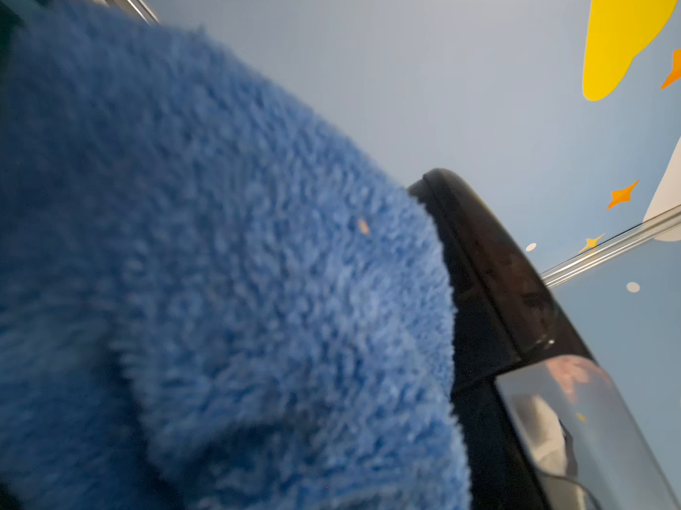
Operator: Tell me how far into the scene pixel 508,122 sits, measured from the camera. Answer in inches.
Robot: Approximately 16.4in.
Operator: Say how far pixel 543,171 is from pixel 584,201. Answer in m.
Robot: Approximately 0.148m.
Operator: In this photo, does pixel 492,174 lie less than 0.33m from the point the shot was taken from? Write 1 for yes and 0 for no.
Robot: 0
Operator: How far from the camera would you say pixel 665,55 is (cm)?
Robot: Approximately 37.5cm.
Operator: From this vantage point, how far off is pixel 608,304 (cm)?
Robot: Approximately 64.8cm.
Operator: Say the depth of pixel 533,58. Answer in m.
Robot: Approximately 0.359m.
